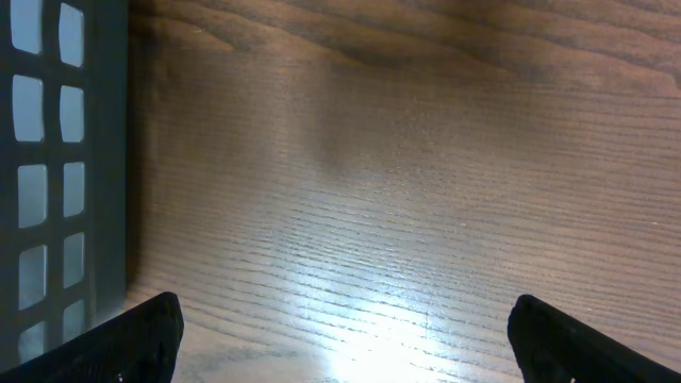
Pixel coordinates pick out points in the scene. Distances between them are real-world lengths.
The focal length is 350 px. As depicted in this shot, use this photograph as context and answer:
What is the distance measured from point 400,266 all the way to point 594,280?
0.11m

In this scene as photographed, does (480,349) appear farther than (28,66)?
Yes

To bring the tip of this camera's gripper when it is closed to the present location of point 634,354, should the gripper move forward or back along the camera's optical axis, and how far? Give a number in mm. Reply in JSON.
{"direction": "back", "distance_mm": 32}

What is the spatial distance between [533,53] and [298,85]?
131mm

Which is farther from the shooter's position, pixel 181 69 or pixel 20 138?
pixel 181 69

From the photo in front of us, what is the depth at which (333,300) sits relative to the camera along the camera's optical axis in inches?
8.46

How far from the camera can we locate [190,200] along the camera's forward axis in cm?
22.0

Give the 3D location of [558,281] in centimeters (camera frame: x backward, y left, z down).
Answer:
(-19.6, -12.3, 5.1)

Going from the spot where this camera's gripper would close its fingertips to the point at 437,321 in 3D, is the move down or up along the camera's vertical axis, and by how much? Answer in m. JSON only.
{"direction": "down", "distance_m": 0.045}

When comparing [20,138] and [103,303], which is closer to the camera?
[20,138]

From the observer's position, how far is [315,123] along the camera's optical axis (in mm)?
204

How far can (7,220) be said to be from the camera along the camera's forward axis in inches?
5.38

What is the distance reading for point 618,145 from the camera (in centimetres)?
18.4

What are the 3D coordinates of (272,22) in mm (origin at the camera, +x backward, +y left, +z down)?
(-201, 41, -99)

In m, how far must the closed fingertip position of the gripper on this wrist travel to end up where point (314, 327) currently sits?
0.14

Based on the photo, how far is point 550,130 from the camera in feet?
0.62

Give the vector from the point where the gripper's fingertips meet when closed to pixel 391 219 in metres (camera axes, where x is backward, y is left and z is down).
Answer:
(-0.109, -0.029, -0.017)

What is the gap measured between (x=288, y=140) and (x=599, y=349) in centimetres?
17.5

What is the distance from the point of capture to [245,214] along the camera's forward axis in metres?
0.22

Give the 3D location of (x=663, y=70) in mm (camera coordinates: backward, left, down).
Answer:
(-178, -166, -63)

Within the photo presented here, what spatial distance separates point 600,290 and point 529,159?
0.281ft

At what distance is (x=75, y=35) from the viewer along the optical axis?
162 mm

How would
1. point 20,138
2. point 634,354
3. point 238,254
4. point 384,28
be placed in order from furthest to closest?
point 238,254 > point 384,28 > point 20,138 > point 634,354

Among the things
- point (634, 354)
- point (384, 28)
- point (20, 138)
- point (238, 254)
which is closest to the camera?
point (634, 354)

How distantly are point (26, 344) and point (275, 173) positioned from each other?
140 millimetres

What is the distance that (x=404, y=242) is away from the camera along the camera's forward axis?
205mm

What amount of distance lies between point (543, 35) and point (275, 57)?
0.15m
